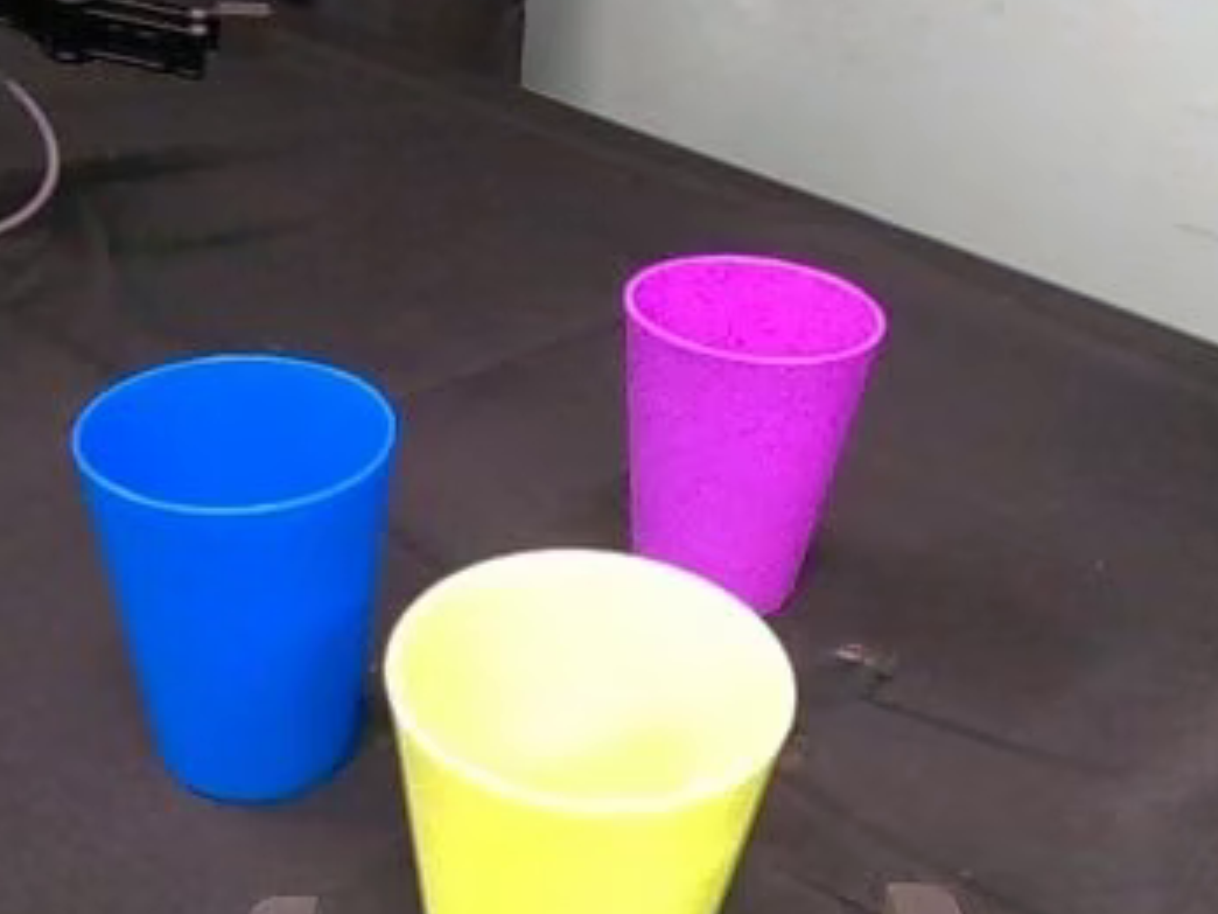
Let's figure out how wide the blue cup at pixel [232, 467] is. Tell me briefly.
Something like 52 millimeters.
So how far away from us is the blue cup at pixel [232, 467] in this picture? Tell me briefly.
Around 311 millimeters.
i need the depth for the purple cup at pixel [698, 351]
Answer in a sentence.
That's 316 millimeters.
